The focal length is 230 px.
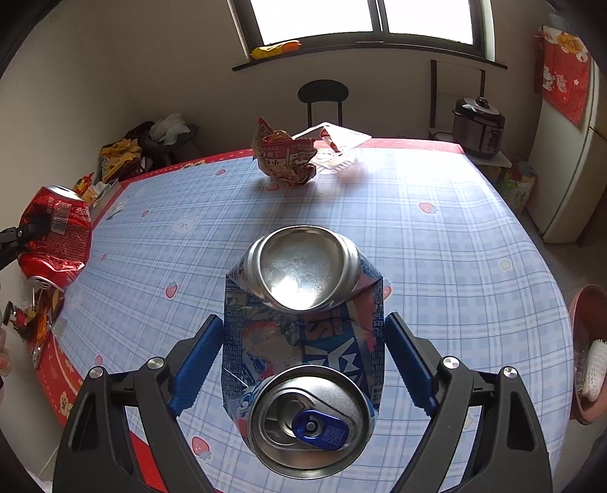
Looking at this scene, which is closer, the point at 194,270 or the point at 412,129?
the point at 194,270

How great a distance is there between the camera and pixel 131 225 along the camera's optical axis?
1.559ft

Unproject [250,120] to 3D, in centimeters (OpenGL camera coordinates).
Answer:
(-29.4, 74.9, -115.6)

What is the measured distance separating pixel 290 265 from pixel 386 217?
0.25 metres

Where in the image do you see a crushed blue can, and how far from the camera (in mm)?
(303, 334), 102 mm

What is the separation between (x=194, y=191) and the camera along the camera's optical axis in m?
0.48

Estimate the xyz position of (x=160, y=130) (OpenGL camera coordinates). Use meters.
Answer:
(-0.760, 0.651, -0.956)

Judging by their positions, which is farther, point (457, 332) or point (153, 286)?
point (153, 286)

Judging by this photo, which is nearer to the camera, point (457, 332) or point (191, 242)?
point (457, 332)

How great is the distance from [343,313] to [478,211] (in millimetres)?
314

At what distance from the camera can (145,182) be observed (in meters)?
0.63

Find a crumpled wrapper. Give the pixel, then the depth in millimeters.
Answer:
[284, 159], 311 millimeters

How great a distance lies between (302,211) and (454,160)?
324 mm

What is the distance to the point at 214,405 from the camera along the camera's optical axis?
201 mm

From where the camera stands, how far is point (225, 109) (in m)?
1.09

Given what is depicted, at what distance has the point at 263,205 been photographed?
0.39 m

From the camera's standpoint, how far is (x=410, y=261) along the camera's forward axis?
26.2 cm

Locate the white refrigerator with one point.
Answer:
(565, 182)

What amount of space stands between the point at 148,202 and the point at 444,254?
669mm

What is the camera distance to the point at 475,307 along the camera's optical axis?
20.3 cm
